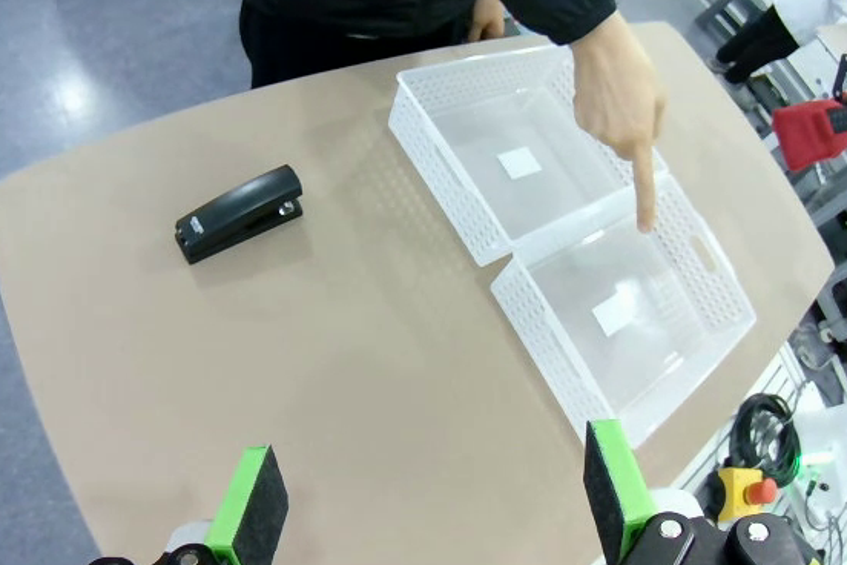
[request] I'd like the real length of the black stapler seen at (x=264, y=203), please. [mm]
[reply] Looks like 117 mm.
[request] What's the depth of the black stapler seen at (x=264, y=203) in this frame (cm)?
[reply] It's about 46.8 cm away.
